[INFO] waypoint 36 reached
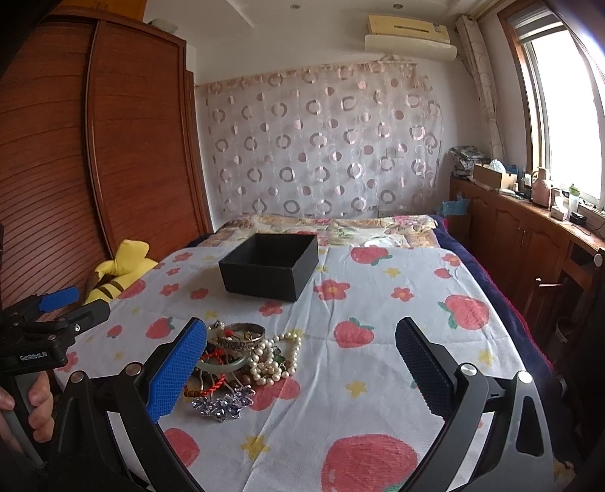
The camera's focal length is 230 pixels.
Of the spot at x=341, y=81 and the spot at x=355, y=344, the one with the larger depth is the spot at x=341, y=81.
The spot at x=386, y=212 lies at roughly 83.6 inches from the camera.
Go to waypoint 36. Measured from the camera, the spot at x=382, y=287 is 13.6 inches away.
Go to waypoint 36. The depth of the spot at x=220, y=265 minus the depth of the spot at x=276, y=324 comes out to 2.1 inches.
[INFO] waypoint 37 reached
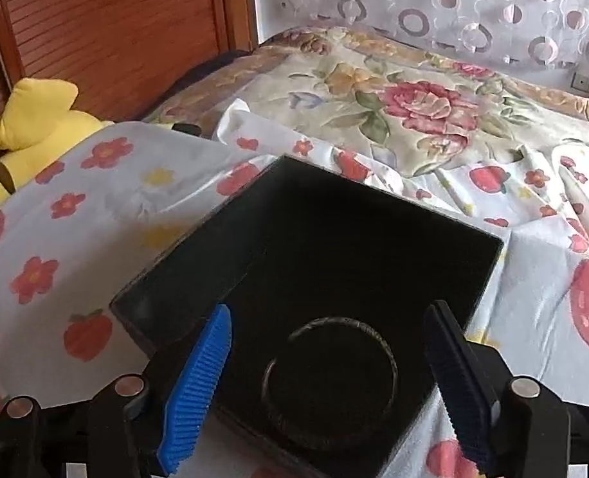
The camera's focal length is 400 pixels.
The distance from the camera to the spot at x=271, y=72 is 38.9 inches.
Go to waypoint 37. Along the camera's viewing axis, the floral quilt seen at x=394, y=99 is 36.4 inches out.
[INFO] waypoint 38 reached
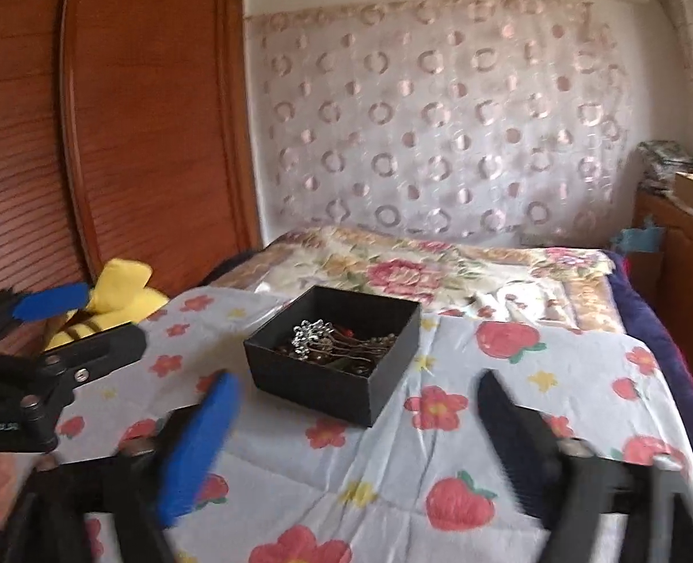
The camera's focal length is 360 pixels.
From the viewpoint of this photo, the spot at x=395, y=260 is 51.7 inches away.
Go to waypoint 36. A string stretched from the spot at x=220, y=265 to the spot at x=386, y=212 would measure 80.9 inches.
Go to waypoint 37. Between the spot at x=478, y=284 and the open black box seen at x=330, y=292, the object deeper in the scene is the open black box seen at x=330, y=292.
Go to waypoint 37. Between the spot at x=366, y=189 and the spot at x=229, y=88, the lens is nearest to the spot at x=366, y=189.
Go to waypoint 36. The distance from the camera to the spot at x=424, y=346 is 3.0 inches.
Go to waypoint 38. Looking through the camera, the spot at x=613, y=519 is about 6.0 inches away.
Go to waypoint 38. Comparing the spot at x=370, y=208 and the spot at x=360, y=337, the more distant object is the spot at x=370, y=208.
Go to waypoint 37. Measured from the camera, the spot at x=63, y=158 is 14.1 inches away.
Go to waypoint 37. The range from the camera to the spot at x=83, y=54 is 29.8 inches.
